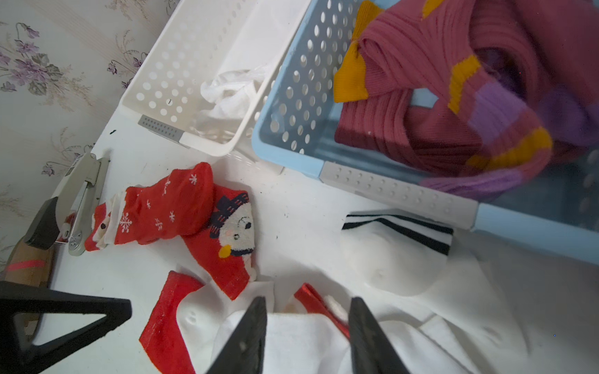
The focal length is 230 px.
point (337,358) camera depth (inches)	6.6
point (568,213) camera depth (inches)	5.8
point (72,118) camera depth (inches)	18.6
point (420,14) camera depth (inches)	6.7
point (512,128) camera depth (inches)	4.6
